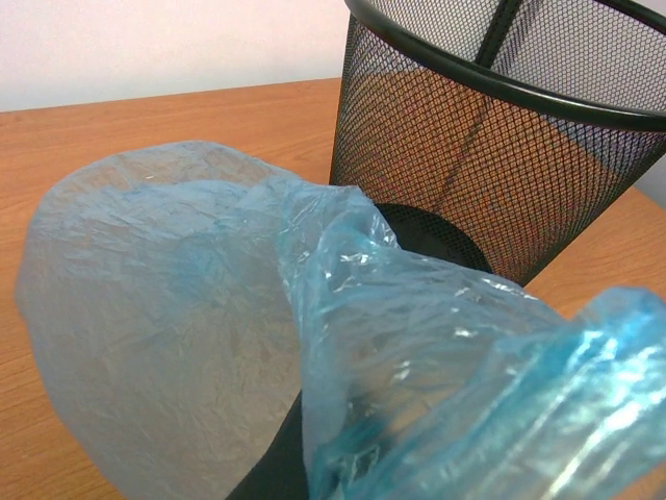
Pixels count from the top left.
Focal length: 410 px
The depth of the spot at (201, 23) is 22.7 inches.
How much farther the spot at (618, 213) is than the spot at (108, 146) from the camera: 3.1 inches.
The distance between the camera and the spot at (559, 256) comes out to 19.8 inches.
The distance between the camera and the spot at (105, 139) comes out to 20.2 inches.
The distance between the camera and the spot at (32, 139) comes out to 19.3 inches.
